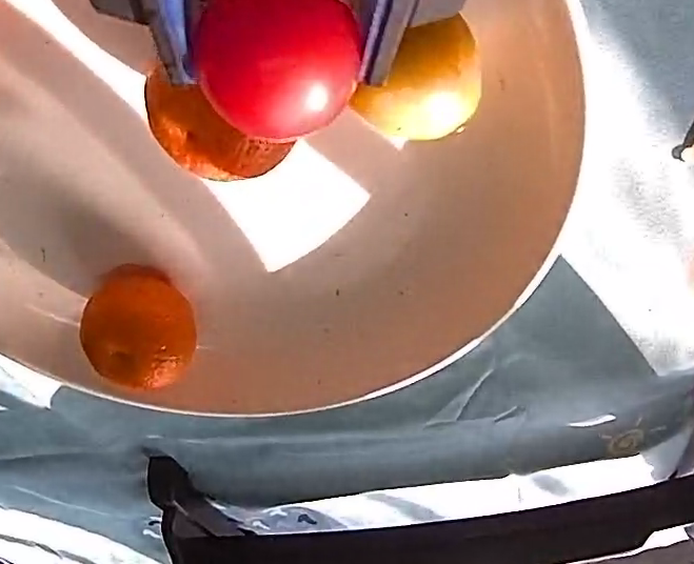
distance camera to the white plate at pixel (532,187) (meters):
0.189
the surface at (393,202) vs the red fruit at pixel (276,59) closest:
red fruit at pixel (276,59)
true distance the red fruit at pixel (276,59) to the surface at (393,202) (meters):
0.122
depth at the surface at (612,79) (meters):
0.189
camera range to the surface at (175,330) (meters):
0.234
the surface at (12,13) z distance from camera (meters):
0.165
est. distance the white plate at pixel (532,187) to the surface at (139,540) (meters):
0.462
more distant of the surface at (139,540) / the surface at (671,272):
surface at (139,540)
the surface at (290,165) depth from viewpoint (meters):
0.209
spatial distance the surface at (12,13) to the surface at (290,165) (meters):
0.103
